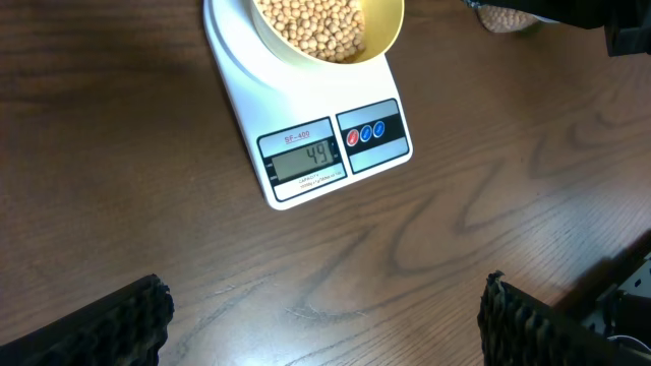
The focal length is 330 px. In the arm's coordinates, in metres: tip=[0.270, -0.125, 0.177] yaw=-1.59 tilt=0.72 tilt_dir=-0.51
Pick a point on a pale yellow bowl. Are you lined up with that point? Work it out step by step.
Pale yellow bowl: pixel (378, 23)
Spot straight below the gripper: (237, 258)
Gap right in the image ≈ 0.090 m
Gap up in the image ≈ 0.189 m
Image right, in the arm's axes = (cos(yaw), sin(yaw)) = (cos(-1.59), sin(-1.59)) = (-0.019, -1.000)
Image up, in the arm's axes = (-sin(yaw), cos(yaw)) = (1.000, -0.019)
Move = gap right × image right + gap up × image up = 0.090 × (-0.019, -1.000) + 0.189 × (1.000, -0.019) = (0.187, -0.094) m
New position = tip + move = (0.270, -0.125) + (0.187, -0.094) = (0.457, -0.219) m
Length of the move = √(0.187² + (-0.094)²) = 0.209 m
Lined up (within 0.02 m)? 0.209 ≥ 0.02, so no
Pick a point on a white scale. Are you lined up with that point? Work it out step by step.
White scale: pixel (321, 117)
Spot straight below the gripper: (237, 258)
Gap right in the image ≈ 0.061 m
Gap up in the image ≈ 0.120 m
Image right, in the arm's axes = (cos(yaw), sin(yaw)) = (cos(-1.59), sin(-1.59)) = (-0.019, -1.000)
Image up, in the arm's axes = (-sin(yaw), cos(yaw)) = (1.000, -0.019)
Move = gap right × image right + gap up × image up = 0.061 × (-0.019, -1.000) + 0.120 × (1.000, -0.019) = (0.119, -0.063) m
New position = tip + move = (0.270, -0.125) + (0.119, -0.063) = (0.389, -0.188) m
Length of the move = √(0.119² + (-0.063)²) = 0.135 m
Lined up (within 0.02 m)? 0.135 ≥ 0.02, so no
